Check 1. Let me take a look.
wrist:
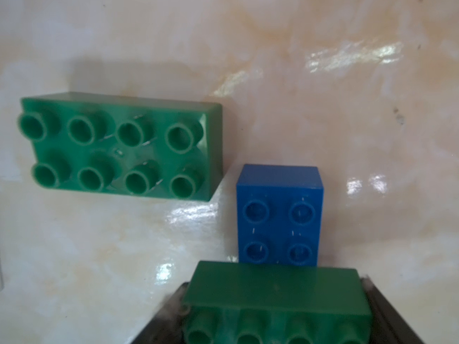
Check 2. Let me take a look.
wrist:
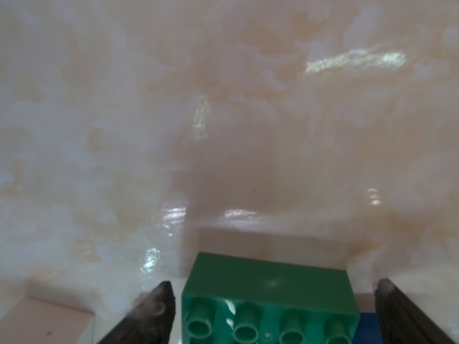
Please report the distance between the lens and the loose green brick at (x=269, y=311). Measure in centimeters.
8.4
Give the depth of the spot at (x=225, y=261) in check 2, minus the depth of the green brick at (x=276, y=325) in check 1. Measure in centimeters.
2.1
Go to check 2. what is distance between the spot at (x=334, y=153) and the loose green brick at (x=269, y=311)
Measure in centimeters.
5.6
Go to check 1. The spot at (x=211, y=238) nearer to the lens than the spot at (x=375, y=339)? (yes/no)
no
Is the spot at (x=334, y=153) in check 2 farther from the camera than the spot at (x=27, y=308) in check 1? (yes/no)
no
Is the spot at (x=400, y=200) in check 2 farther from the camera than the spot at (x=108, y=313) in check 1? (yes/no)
no
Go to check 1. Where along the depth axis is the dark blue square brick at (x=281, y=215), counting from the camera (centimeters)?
8.4
